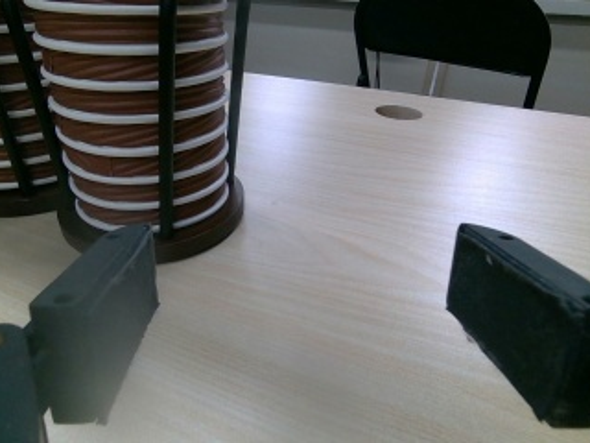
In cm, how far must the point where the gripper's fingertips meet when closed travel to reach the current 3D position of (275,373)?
6.7

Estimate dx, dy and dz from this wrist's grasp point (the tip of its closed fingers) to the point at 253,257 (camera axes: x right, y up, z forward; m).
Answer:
(-0.023, -0.013, 0.100)

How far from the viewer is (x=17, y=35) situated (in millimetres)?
170

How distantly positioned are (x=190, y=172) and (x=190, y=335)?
77 mm

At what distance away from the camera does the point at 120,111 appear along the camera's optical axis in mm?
166

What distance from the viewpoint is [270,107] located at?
0.426 m

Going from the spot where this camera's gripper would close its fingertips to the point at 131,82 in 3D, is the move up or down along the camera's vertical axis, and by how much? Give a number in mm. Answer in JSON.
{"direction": "up", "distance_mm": 64}

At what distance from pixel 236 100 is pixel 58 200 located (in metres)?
0.126

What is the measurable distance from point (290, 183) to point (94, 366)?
0.229 m

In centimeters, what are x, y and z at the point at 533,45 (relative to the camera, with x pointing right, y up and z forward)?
(46.6, 34.6, 81.5)

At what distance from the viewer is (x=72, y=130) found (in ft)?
0.578

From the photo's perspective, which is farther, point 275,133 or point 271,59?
point 271,59

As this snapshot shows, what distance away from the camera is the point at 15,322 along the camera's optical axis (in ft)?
0.534

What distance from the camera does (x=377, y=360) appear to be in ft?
0.533

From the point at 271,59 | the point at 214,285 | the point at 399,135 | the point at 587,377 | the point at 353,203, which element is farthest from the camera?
the point at 271,59

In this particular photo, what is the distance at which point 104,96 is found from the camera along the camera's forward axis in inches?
6.43

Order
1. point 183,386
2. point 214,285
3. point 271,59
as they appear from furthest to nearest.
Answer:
point 271,59 → point 214,285 → point 183,386

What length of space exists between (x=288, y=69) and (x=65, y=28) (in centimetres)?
161.2

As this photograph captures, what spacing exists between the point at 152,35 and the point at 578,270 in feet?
0.779

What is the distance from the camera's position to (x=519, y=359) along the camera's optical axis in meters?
0.078

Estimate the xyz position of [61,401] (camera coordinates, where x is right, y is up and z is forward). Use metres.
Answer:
(-0.038, -0.029, 0.062)

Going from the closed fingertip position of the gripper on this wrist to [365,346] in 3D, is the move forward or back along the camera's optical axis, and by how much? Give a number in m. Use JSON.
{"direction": "forward", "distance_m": 0.055}

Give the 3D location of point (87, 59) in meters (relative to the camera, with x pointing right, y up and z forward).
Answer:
(-0.084, 0.065, 0.156)

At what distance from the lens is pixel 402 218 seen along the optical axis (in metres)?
0.254

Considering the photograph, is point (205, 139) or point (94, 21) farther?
point (205, 139)

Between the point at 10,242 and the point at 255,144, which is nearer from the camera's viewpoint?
the point at 10,242
